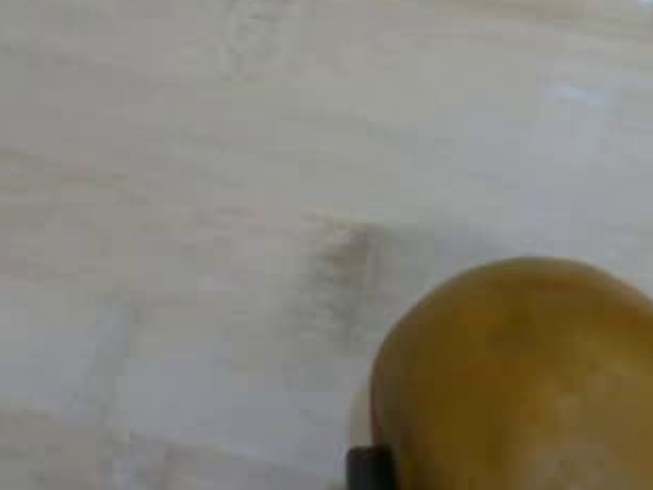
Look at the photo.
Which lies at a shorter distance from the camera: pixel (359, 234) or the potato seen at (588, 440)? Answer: That would be the potato seen at (588, 440).
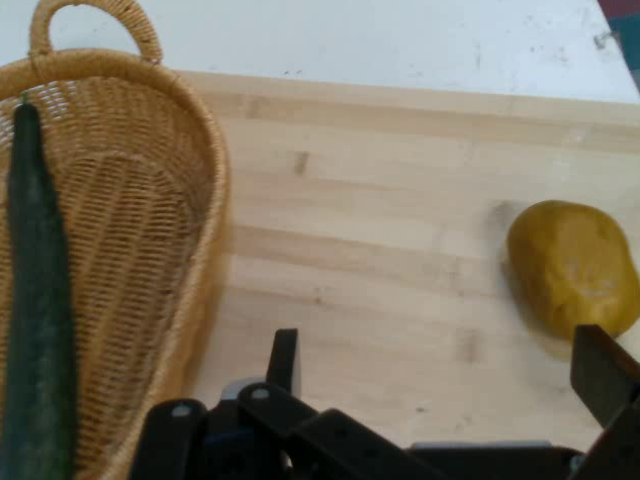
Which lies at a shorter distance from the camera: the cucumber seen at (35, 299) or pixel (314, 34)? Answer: That would be the cucumber seen at (35, 299).
